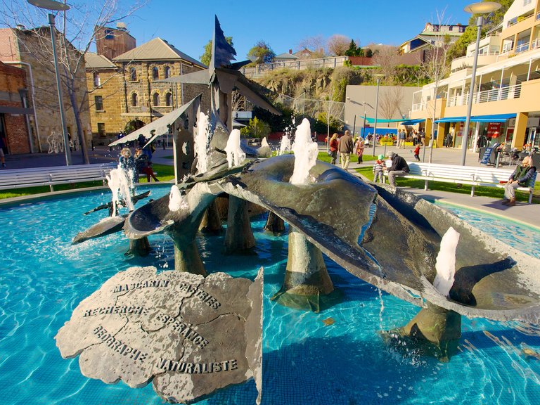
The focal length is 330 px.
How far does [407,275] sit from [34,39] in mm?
28200

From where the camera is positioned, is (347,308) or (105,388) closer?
(105,388)

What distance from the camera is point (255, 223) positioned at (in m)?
8.72

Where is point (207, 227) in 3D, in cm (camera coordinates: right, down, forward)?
(-140, 57, 777)

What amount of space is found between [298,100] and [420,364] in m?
51.8

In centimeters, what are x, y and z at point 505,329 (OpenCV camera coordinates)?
(315, 170, 414)

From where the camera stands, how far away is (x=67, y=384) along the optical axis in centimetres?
356

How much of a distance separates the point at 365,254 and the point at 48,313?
448 cm

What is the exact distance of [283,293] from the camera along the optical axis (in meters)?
4.97

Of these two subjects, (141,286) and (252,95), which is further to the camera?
(252,95)

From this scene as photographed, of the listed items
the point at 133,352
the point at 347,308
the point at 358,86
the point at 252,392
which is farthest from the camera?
the point at 358,86

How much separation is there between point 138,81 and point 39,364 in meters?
41.0

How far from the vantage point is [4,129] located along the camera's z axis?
23.3 m

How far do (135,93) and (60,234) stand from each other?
3644 centimetres

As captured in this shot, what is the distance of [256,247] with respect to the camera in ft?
23.1

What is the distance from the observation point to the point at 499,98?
25823mm

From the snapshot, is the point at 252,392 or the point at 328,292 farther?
the point at 328,292

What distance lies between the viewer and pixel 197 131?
7943 millimetres

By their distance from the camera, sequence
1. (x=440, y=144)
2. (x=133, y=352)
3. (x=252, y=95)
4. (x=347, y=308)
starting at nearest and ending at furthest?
(x=133, y=352) < (x=347, y=308) < (x=252, y=95) < (x=440, y=144)

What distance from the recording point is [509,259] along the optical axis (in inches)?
119

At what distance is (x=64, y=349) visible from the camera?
2965 mm

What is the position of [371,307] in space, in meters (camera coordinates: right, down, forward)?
(1.50, 1.54, 4.72)

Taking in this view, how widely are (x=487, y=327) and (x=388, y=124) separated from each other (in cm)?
4936
